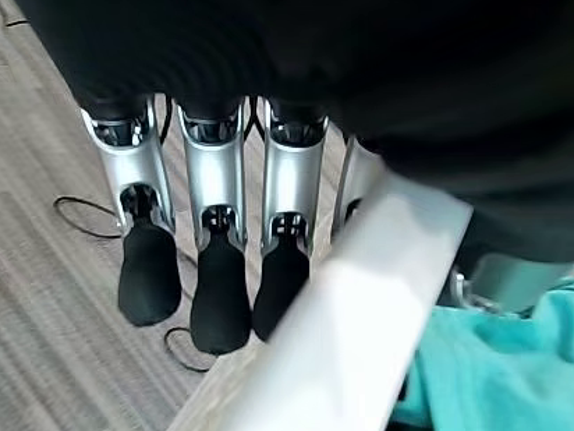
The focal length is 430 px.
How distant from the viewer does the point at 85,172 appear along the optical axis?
0.885 metres

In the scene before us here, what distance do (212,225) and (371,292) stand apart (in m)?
0.090

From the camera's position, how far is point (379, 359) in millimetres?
59

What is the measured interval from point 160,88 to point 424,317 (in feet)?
0.197

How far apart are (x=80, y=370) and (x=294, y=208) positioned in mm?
647

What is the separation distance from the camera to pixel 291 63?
0.067m

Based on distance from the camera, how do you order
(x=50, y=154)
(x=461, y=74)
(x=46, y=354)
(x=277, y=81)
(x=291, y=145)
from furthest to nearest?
(x=50, y=154)
(x=46, y=354)
(x=291, y=145)
(x=277, y=81)
(x=461, y=74)

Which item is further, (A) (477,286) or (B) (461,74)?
(A) (477,286)

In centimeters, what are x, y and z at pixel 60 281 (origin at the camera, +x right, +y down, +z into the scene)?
(-38.5, 11.1, 71.7)

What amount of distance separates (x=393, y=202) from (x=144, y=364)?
738 millimetres

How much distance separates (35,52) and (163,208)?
1054 millimetres

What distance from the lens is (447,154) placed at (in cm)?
6.4

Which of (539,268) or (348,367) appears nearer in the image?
(348,367)

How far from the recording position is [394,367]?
0.060m

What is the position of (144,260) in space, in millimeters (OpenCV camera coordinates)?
(-40, 13, 121)

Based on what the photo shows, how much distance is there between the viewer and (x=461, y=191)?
0.069m

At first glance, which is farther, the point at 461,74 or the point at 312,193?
the point at 312,193

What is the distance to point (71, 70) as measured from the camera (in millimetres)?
77

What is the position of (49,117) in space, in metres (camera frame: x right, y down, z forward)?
(-0.484, -0.195, 0.910)

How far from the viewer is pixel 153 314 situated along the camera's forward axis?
0.115 m

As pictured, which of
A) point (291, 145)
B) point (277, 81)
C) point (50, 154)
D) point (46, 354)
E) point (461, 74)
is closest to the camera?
point (461, 74)

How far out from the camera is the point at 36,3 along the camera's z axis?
6.5cm
